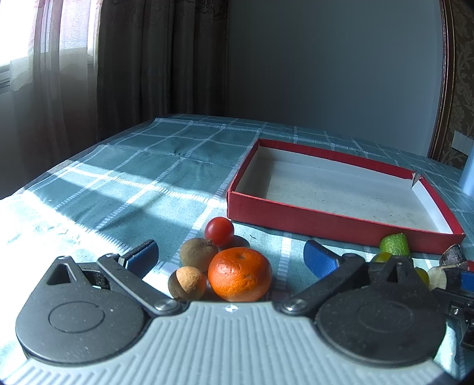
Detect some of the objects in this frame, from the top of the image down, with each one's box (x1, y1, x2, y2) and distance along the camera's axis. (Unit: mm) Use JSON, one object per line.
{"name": "grey curtain", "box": [97, 0, 229, 139], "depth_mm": 727}
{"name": "red shallow box", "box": [227, 139, 465, 254], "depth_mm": 289}
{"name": "red cherry tomato", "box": [204, 217, 234, 247], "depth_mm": 188}
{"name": "green round fruit", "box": [379, 233, 410, 257], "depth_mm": 163}
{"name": "brown round fruit", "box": [180, 238, 218, 272], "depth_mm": 159}
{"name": "green round fruit", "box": [371, 252, 392, 263], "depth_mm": 145}
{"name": "brown round fruit", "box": [168, 266, 206, 301], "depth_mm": 132}

